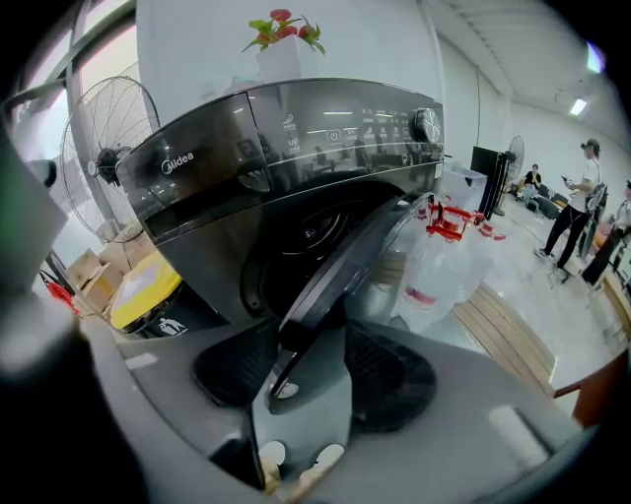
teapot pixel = not found
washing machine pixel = (296, 138)
